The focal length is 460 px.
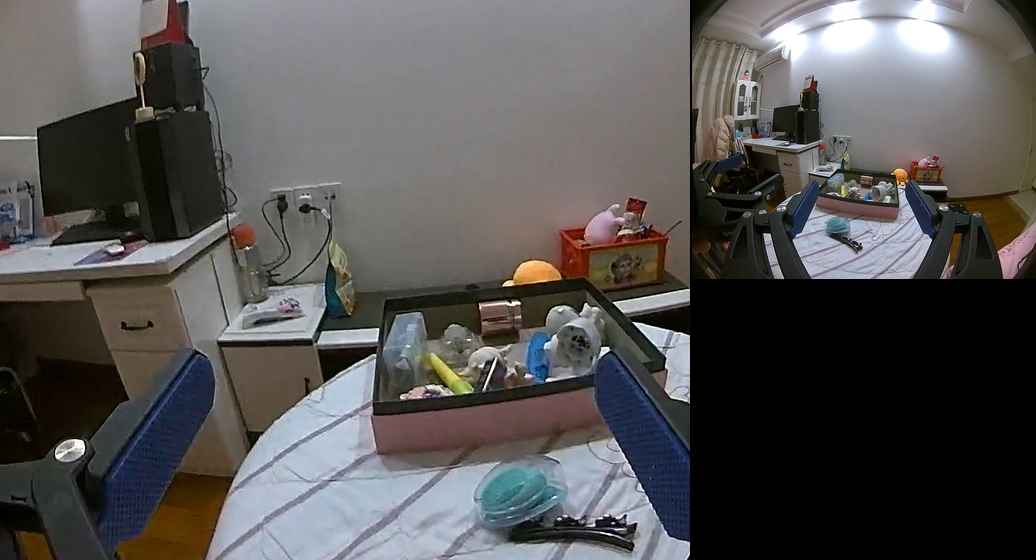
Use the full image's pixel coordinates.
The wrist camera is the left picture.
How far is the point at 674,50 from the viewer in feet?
3.77

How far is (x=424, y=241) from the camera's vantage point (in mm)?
1523

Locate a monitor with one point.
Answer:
(88, 160)

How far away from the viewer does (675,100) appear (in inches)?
47.75

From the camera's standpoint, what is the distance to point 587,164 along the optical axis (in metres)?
1.35

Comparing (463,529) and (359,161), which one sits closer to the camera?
(463,529)

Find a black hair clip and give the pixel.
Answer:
(576,531)

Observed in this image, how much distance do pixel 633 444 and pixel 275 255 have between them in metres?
1.56

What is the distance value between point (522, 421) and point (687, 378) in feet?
0.65

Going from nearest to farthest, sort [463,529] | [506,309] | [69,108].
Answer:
[463,529], [506,309], [69,108]

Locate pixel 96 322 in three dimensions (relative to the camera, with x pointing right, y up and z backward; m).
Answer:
(-1.159, -0.230, -1.914)

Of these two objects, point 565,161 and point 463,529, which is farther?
point 565,161

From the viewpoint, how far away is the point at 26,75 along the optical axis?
1.56m

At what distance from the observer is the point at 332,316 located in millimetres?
1447

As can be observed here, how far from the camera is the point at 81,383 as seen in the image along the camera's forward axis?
1.94 meters

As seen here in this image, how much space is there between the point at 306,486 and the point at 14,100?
218.7 cm

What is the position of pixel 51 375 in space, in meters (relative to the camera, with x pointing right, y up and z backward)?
(-1.533, -0.543, -2.008)

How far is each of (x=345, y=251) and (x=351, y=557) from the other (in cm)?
131.9

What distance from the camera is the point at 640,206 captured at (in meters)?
1.33
